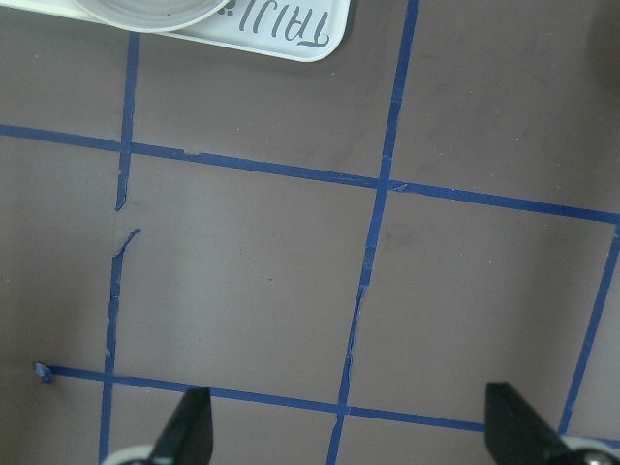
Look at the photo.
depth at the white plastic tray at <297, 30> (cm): 40.0
